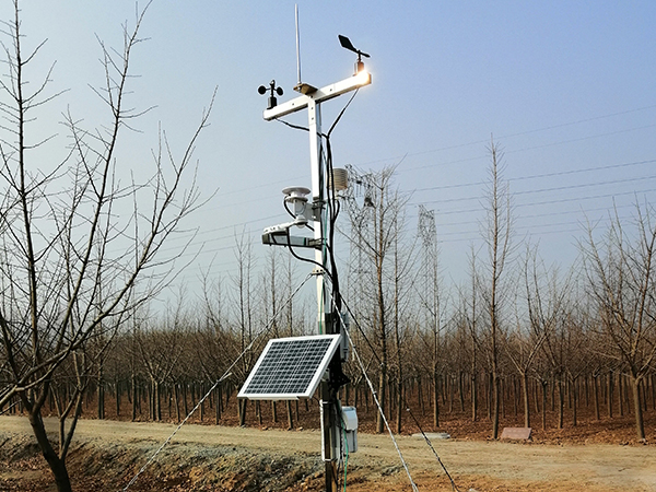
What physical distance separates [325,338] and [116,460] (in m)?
12.0

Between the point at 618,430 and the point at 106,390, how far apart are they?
30.0m

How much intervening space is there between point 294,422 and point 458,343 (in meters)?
8.85

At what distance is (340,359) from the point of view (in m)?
4.30

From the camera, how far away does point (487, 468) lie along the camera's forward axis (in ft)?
32.2

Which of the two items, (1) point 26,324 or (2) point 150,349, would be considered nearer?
(1) point 26,324

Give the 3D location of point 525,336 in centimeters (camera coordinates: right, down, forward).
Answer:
(656, 300, 1911)

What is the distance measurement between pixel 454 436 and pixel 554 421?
4.46 m

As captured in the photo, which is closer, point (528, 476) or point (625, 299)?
point (528, 476)

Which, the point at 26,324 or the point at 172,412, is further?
the point at 172,412

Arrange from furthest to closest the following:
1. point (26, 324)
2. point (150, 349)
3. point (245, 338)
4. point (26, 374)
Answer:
point (150, 349), point (245, 338), point (26, 324), point (26, 374)

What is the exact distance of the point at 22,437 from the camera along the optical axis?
55.9 ft

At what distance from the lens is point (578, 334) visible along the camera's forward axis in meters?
17.7

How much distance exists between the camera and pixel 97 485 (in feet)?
41.6

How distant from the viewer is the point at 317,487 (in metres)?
9.90

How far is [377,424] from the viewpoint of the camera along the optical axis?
15562mm

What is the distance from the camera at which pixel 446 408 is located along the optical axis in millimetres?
23562

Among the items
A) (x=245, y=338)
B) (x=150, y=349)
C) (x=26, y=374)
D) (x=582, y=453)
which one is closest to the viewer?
(x=26, y=374)

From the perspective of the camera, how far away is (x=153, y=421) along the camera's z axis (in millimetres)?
20969

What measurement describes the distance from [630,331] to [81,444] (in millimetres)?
14097

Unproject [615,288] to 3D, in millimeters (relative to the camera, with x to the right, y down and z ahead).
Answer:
(7694, 1128, 15414)

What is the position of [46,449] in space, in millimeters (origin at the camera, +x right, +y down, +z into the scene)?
(-2647, 1917, 5406)

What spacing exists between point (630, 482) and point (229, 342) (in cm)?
1622
